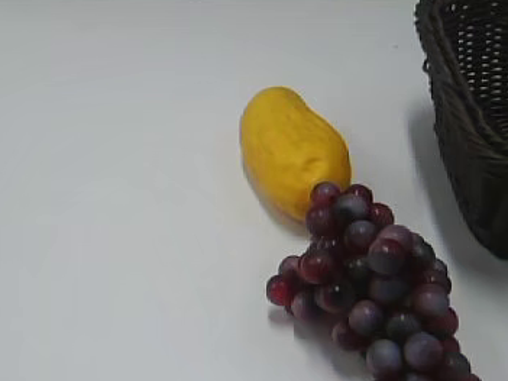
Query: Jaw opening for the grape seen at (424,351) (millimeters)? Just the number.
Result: 17
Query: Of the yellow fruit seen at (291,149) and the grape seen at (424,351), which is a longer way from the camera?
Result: yellow fruit
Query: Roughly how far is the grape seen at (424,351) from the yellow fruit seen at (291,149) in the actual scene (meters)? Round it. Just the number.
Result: 0.17
